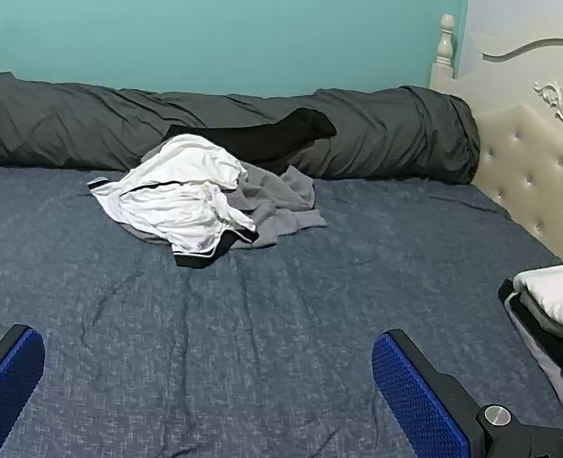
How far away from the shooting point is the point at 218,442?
0.462 meters

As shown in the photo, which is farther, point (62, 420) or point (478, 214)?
point (478, 214)

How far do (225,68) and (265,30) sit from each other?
7.64 inches

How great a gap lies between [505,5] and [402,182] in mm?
765

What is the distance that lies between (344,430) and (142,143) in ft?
2.888

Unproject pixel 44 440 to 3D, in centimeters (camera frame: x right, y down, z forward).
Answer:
(-28.4, 27.6, 38.9)

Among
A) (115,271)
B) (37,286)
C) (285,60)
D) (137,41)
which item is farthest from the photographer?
(285,60)

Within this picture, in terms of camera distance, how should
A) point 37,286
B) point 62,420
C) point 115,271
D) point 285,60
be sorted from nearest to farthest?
1. point 62,420
2. point 37,286
3. point 115,271
4. point 285,60

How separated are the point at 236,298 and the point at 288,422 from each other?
26.4 centimetres

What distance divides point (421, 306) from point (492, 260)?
30.2 cm

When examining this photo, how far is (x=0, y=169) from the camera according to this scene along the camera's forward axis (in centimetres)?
93.4

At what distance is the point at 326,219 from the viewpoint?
1.014m

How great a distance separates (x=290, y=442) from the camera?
483 millimetres

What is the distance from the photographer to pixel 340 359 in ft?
2.044

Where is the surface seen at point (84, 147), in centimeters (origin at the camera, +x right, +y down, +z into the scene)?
(-53.7, -22.4, 98.6)

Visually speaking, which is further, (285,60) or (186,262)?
(285,60)

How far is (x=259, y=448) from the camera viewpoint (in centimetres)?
46.3

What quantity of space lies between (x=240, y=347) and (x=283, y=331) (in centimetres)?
8.6

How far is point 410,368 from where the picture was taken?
96mm

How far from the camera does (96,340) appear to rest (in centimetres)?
55.2

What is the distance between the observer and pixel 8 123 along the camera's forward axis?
0.895 meters

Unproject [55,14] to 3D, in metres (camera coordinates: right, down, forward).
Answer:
(-0.728, -0.722, 1.034)

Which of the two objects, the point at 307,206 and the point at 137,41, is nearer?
the point at 307,206
